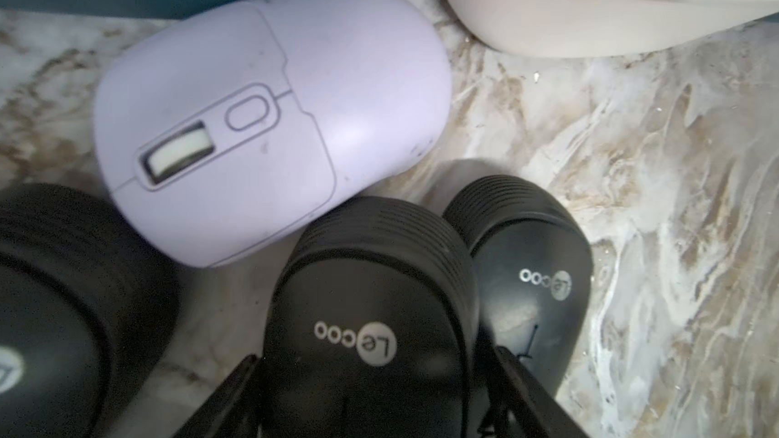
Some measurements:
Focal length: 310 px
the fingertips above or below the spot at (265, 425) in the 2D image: above
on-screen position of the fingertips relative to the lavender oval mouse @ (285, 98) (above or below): below
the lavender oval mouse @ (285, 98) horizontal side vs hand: left
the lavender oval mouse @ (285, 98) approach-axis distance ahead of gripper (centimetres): 1.0
